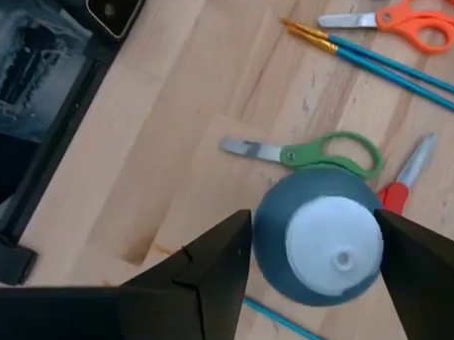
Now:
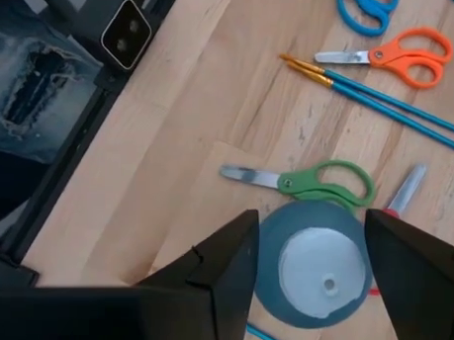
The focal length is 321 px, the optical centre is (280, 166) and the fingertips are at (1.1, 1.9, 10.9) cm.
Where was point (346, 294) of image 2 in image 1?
[362, 268]
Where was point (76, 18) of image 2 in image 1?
out of view
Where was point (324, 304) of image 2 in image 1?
[337, 280]
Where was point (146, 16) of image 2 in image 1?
out of view
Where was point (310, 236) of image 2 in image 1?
[322, 205]
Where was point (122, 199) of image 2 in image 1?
[119, 175]
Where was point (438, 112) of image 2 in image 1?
[450, 78]
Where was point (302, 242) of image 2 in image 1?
[313, 211]
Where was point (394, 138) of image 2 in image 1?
[403, 107]
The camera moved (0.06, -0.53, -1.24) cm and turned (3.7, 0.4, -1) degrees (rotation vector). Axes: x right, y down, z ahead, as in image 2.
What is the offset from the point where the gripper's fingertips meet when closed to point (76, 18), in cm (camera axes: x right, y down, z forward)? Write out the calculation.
In image 1: out of view, so can't triangulate
Depth ≈ 22.4 cm
Right of the camera ≈ -14.4 cm
Down from the camera ≈ -10.5 cm
Offset = (right, down, depth) − fingertips = (-14.4, -10.5, 22.4) − (1.1, 1.9, 10.9) = (-15.5, -12.4, 11.5) cm
If I closed now, would that point be between the fingertips? no
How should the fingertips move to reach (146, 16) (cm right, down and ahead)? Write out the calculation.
In image 1: out of view, so can't triangulate
Depth ≈ 25.9 cm
Right of the camera = (x − centre x) × depth / focal length = (146 − 280) × 25.9 / 321 = -10.8 cm
Down from the camera = (y − centre y) × depth / focal length = (16 − 166) × 25.9 / 321 = -12.1 cm
Offset = (right, down, depth) − fingertips = (-10.8, -12.1, 25.9) − (1.1, 1.9, 10.9) = (-11.9, -14.0, 15.0) cm
If I closed now, would that point be between the fingertips? no
